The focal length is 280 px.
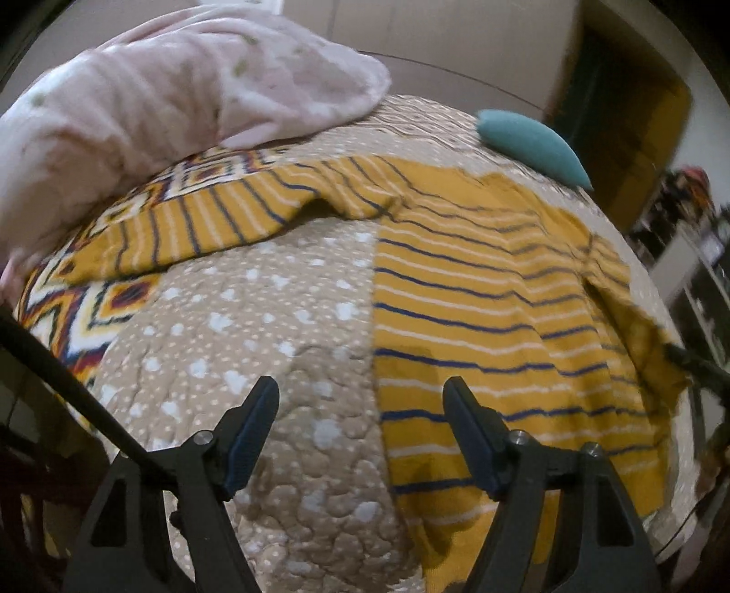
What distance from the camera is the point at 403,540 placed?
0.389ft

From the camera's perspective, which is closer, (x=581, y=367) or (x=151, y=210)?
(x=581, y=367)

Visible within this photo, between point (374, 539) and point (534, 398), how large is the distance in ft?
0.475

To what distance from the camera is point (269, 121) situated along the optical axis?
38.4 centimetres

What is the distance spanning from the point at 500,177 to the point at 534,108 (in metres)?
1.912

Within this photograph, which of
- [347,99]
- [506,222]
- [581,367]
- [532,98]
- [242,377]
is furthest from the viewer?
[532,98]

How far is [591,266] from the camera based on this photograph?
0.303 meters

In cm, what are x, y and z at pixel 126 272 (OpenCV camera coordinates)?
(-21.6, -3.3, 19.1)

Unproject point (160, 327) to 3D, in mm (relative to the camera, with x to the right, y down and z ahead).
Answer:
(-144, 14, 166)

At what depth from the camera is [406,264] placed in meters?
0.247

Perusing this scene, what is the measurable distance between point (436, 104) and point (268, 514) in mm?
1533

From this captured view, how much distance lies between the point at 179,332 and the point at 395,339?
153 millimetres

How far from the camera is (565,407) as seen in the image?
0.168m

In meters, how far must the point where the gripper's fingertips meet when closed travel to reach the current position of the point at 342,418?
0.038

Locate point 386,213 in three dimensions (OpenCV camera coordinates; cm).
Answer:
(2.9, -10.4, 30.1)

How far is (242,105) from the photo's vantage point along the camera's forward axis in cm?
33.8

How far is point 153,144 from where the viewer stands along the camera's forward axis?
0.291m

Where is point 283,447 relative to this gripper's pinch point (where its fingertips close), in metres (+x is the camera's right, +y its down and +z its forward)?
(-0.042, 0.041, 0.005)

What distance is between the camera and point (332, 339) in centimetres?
19.2

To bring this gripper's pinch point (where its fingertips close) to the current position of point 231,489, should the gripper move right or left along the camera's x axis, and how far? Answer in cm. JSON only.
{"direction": "left", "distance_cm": 3.5}

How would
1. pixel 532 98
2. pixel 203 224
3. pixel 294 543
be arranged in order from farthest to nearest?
pixel 532 98 > pixel 203 224 > pixel 294 543

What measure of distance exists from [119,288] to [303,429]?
0.212 m

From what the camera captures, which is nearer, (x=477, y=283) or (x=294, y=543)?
(x=294, y=543)

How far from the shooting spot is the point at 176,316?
0.176m

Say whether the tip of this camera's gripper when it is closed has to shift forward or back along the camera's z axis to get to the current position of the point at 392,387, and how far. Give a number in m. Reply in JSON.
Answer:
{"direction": "forward", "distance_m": 0.034}

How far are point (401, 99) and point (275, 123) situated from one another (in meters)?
0.961

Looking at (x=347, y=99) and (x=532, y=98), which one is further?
(x=532, y=98)
